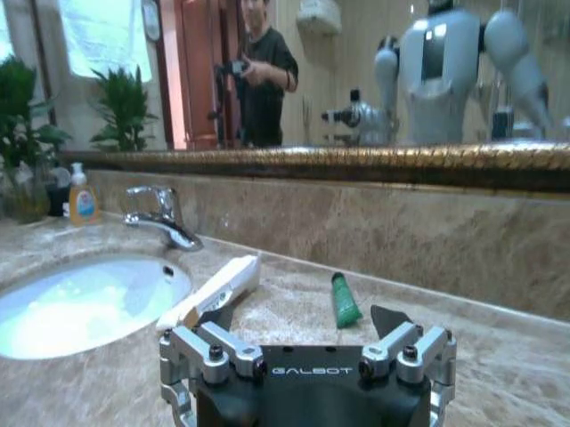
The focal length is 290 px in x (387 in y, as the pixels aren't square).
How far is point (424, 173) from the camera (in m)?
0.450
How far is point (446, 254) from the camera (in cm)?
45.1
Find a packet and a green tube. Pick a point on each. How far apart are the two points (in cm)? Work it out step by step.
Packet: at (213, 289), depth ≈ 42.6 cm
Green tube: at (344, 300), depth ≈ 42.6 cm
Gap across the image ≈ 19.3 cm
Depth gap = 42.6 - 42.6 = 0.0 cm
Distance = √(gap across the image² + depth gap²) = √(19.3² + 0.0²) = 19.3 cm
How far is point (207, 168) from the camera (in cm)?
73.7
